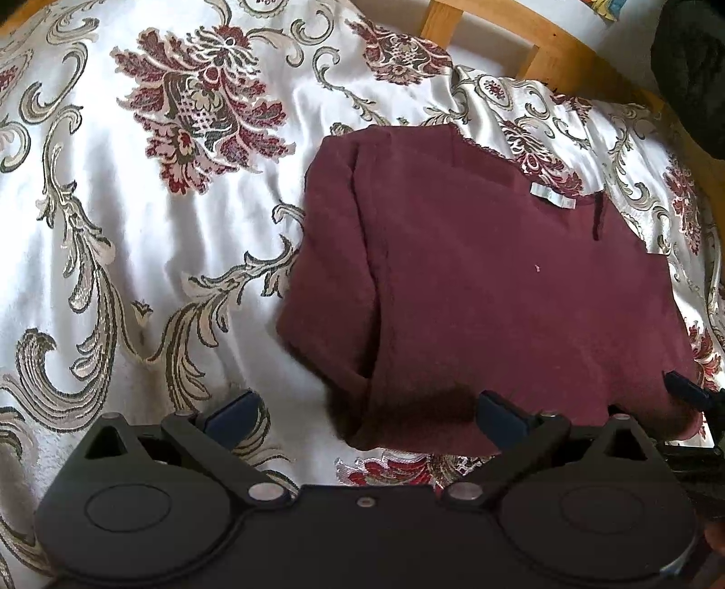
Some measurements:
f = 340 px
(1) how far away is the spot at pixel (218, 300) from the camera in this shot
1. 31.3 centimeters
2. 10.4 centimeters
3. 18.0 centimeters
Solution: 3
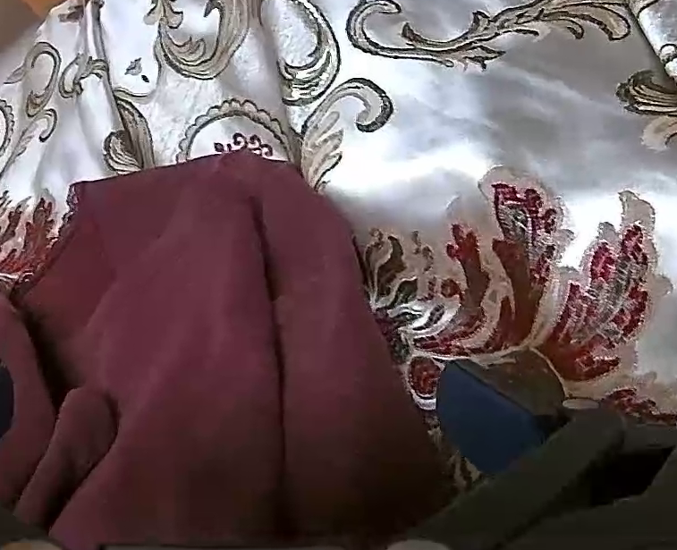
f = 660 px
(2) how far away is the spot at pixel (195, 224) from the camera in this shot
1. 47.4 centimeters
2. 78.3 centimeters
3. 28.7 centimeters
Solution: 3
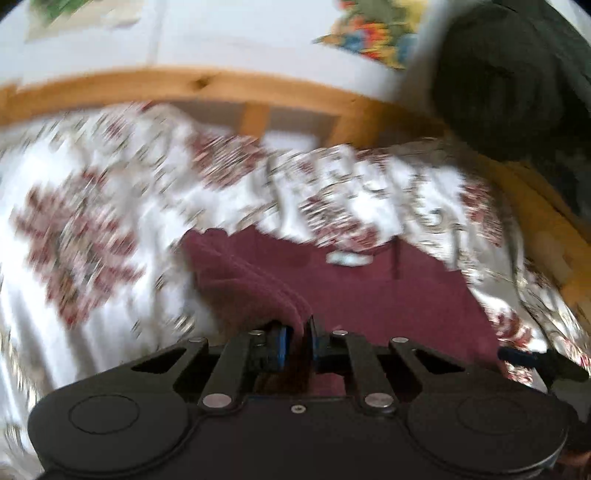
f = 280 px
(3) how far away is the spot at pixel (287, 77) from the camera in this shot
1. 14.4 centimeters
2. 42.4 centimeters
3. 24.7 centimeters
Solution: 2
